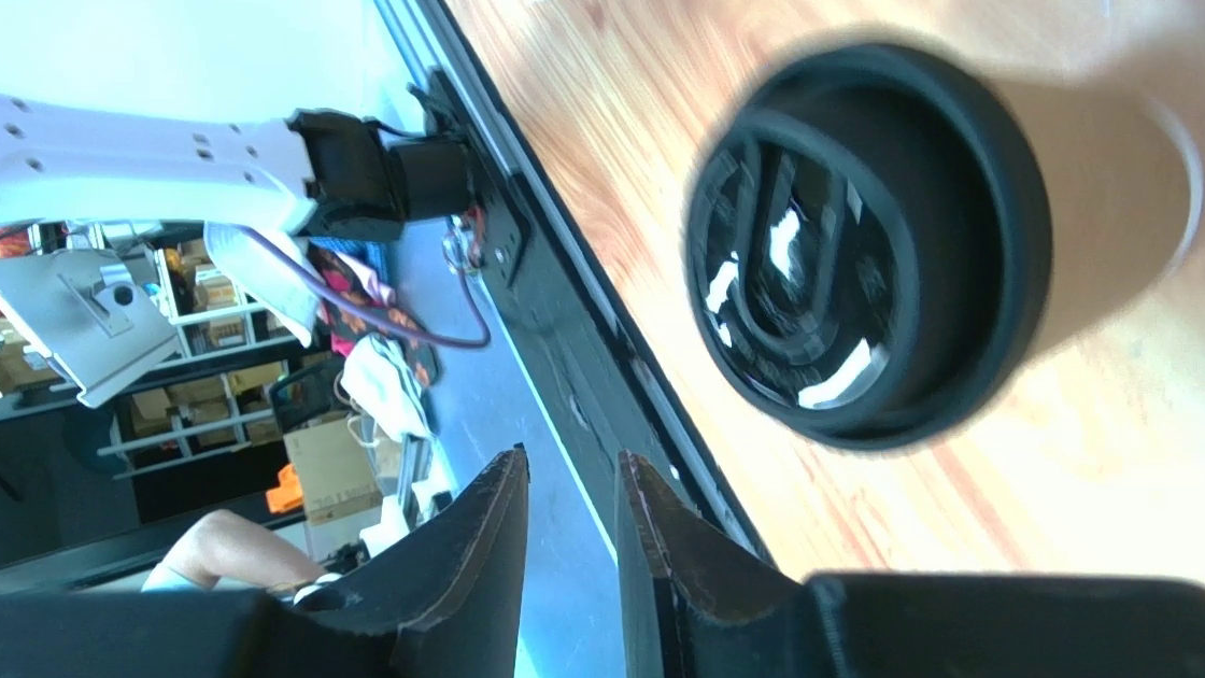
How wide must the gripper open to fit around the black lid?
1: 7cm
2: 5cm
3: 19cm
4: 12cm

1

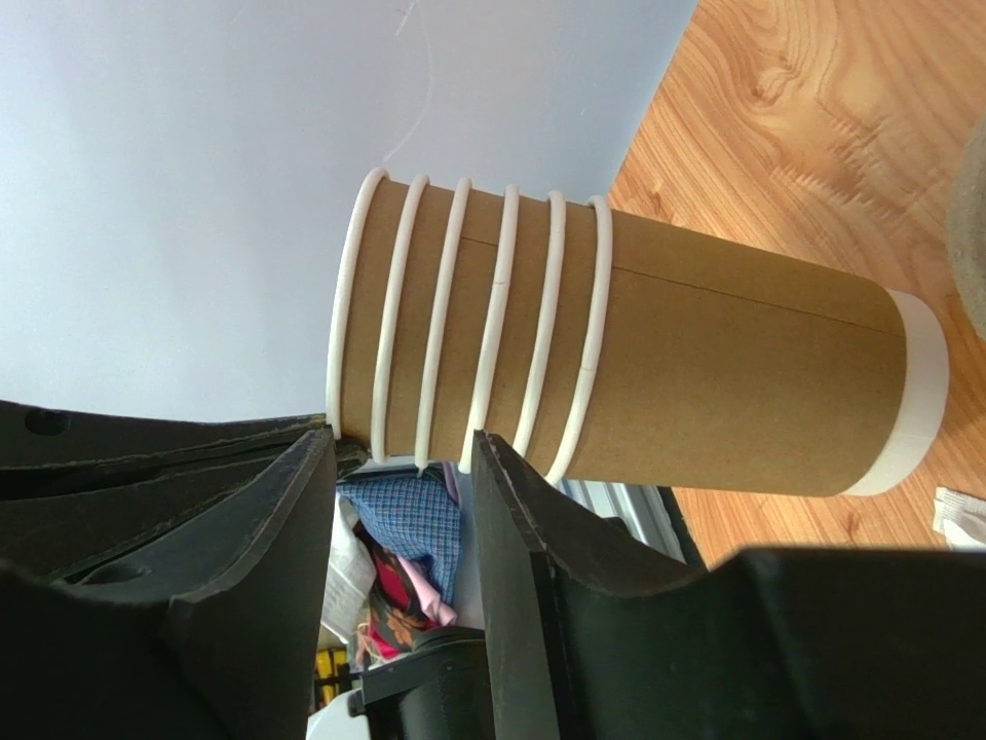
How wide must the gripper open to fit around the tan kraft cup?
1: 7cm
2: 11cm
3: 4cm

1

